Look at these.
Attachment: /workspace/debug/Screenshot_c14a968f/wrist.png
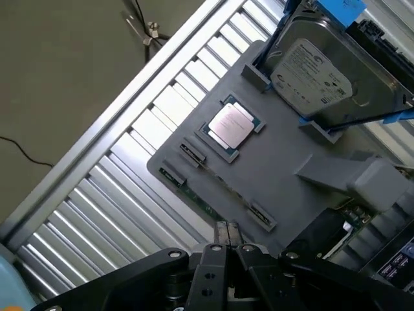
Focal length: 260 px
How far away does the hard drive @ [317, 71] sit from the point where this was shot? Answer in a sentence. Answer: The depth of the hard drive @ [317, 71] is 203 millimetres.
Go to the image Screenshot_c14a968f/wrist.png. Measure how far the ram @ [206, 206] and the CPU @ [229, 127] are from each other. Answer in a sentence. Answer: Between the ram @ [206, 206] and the CPU @ [229, 127], the distance is 97 millimetres.
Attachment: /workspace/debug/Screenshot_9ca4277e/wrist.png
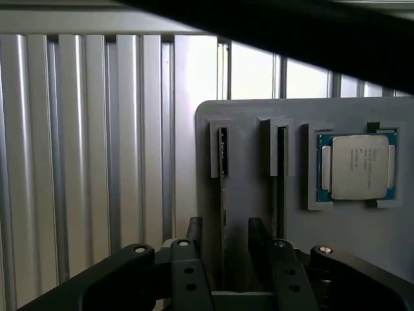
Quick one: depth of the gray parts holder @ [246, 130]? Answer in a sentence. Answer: The distance between the lens and the gray parts holder @ [246, 130] is 177 millimetres.
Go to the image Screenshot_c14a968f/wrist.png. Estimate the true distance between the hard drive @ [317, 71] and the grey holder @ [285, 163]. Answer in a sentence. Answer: The distance separating the hard drive @ [317, 71] and the grey holder @ [285, 163] is roughly 128 millimetres.
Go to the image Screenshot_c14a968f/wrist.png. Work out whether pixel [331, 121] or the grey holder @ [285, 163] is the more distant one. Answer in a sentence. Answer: Checking pixel [331, 121] against the grey holder @ [285, 163], the farther from the camera turns out to be the grey holder @ [285, 163].
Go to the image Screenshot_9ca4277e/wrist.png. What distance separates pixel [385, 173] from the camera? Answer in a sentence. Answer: The distance between the lens and pixel [385, 173] is 166 millimetres.
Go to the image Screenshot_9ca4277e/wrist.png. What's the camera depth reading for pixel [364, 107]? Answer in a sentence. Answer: The depth at pixel [364, 107] is 177 millimetres.
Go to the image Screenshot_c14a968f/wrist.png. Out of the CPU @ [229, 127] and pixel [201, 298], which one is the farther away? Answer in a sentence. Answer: Seen from the camera, of the CPU @ [229, 127] and pixel [201, 298] the further one is the CPU @ [229, 127].
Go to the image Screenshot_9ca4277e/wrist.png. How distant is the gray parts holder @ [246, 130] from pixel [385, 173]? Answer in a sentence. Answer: A string stretched from pixel [385, 173] to the gray parts holder @ [246, 130] would measure 96 millimetres.
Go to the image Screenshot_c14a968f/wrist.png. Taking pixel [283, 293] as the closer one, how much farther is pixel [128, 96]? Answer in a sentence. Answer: Taking pixel [283, 293] as the reference, pixel [128, 96] is farther away by 240 millimetres.
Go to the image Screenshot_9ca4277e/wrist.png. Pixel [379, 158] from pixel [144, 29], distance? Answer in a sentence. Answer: Going straight from pixel [379, 158] to pixel [144, 29] covers 182 millimetres.
